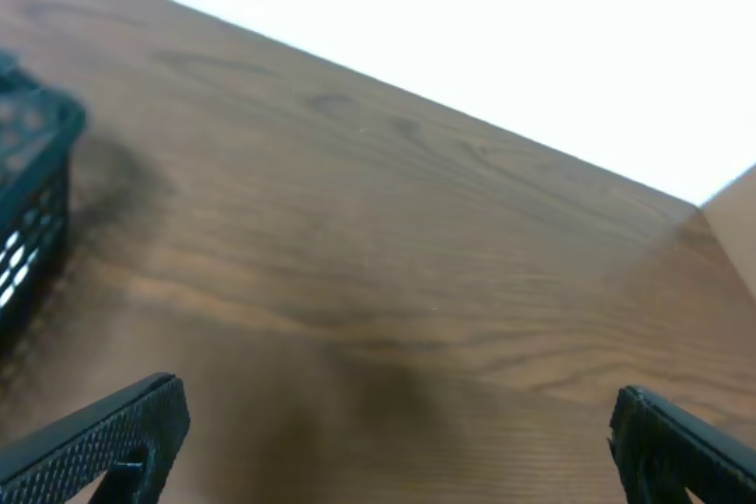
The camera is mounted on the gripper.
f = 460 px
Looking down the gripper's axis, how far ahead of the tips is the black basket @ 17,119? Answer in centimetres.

15.3 centimetres

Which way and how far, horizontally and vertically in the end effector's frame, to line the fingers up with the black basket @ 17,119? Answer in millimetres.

left by 186 millimetres, up by 38 millimetres

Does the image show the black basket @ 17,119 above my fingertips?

yes

